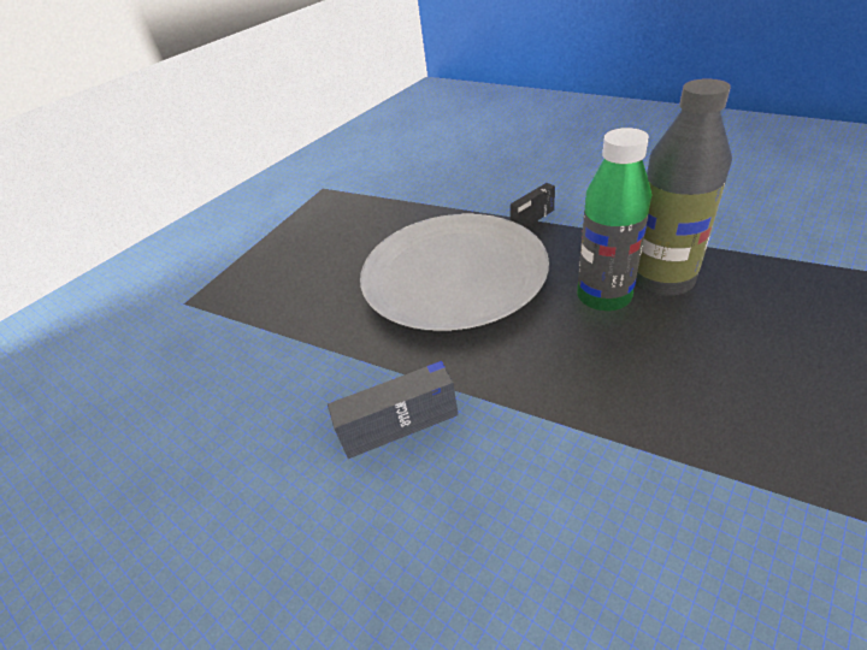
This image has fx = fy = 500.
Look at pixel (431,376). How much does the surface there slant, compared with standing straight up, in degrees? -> 90 degrees.
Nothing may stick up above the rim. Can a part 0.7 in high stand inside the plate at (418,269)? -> No.
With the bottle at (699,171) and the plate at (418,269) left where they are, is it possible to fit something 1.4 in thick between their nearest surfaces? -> Yes.
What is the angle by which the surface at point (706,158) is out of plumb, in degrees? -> 25 degrees.
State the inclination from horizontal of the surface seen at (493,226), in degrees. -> 33 degrees.
